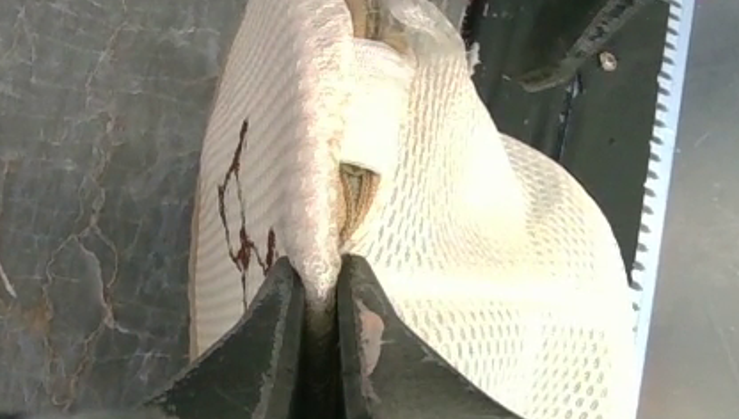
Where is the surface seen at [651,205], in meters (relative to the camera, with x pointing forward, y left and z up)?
(0.416, -0.149, 0.003)

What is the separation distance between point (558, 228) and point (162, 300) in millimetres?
169

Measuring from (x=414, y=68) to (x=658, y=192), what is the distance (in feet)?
0.992

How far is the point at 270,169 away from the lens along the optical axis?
14.5 centimetres

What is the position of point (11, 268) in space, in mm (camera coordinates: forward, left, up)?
(301, 144, -24)

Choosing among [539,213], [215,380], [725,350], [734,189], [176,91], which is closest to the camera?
[215,380]

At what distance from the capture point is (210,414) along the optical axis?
76 mm

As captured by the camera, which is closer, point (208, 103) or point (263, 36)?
point (263, 36)

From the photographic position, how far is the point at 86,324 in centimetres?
30.5

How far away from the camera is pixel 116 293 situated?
31.3cm

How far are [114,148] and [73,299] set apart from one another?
0.068 m

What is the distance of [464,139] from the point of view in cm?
18.4

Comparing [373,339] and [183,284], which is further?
[183,284]

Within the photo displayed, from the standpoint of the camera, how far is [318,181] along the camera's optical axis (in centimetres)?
12.9

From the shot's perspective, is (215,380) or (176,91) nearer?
(215,380)

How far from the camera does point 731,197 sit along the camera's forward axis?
0.437 meters

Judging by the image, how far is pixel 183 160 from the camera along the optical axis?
1.110ft

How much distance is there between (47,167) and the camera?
317mm

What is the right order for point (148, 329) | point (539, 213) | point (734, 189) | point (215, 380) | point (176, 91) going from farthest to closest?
point (734, 189)
point (176, 91)
point (148, 329)
point (539, 213)
point (215, 380)

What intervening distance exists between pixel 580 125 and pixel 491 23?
73 mm

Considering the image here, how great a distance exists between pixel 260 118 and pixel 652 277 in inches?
11.90

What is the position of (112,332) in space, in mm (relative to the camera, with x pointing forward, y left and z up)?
(308, 104, -50)

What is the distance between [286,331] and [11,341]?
0.233 metres
